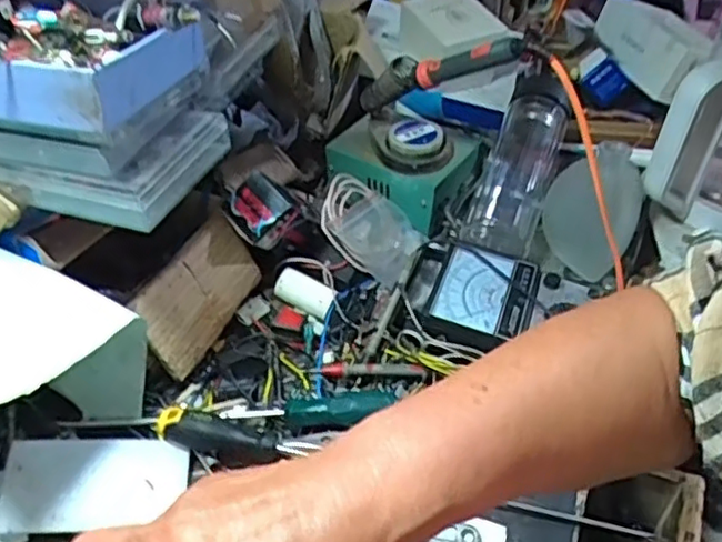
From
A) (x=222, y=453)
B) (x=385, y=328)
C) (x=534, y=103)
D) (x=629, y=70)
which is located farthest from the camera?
(x=629, y=70)

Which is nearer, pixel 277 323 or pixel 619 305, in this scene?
pixel 619 305

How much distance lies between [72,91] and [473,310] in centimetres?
37.1

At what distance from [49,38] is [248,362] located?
0.999 ft

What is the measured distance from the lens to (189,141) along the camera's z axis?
51.2 centimetres

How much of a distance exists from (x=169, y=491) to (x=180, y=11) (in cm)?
35.5

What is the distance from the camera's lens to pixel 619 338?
0.33 m

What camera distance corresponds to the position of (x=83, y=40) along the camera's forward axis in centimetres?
43.6

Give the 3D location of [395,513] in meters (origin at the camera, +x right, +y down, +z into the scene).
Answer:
(0.014, 0.096, 0.279)

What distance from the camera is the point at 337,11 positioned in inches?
31.22

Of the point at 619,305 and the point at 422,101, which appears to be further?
the point at 422,101

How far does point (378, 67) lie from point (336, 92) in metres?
0.13

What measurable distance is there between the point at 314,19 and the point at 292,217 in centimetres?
28.0

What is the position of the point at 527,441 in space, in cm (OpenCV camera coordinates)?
(7.0, 7.2, 29.9)

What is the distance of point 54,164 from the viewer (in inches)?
18.35

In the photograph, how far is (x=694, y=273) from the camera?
342 mm

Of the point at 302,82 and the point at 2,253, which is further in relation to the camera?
the point at 302,82

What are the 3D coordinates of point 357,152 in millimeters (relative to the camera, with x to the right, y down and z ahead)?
(-4, -122, 731)

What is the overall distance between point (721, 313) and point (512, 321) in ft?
1.02

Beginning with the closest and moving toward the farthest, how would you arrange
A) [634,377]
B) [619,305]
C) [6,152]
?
1. [634,377]
2. [619,305]
3. [6,152]

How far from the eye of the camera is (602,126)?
814mm

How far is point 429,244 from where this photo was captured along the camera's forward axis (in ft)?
2.35

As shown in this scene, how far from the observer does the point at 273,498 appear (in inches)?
11.16
